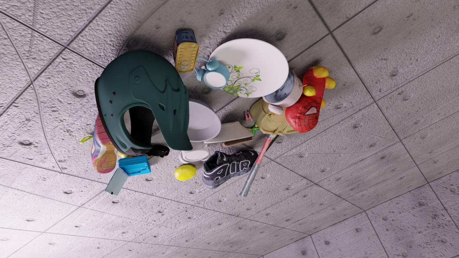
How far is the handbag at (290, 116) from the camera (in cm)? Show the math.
Opposite edges: (249, 113), (320, 108)
Actual size ≈ 24.8 cm
Apparent size = √((320 − 249)² + (113 − 108)²) = 71 px
Focal length ≈ 330 px
Distance from the camera = focal length × actual size / apparent size = 330 × 24.8 / 71 = 115.3 cm
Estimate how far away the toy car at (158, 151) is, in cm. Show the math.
Opposite edges: (145, 152), (167, 155)
Actual size ≈ 8.1 cm
Apparent size = √((167 − 145)² + (155 − 152)²) = 22 px
Distance from the camera = focal length × actual size / apparent size = 330 × 8.1 / 22 = 121.5 cm
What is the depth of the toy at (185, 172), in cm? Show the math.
Opposite edges: (174, 172), (195, 172)
Actual size ≈ 8.9 cm
Apparent size = 195 − 174 = 21 px
Distance from the camera = focal length × actual size / apparent size = 330 × 8.9 / 21 = 139.9 cm
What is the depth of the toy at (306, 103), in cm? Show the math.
Opposite edges: (326, 68), (294, 129)
Actual size ≈ 22.2 cm
Apparent size = √((326 − 294)² + (129 − 68)²) = 69 px
Distance from the camera = focal length × actual size / apparent size = 330 × 22.2 / 69 = 106.2 cm
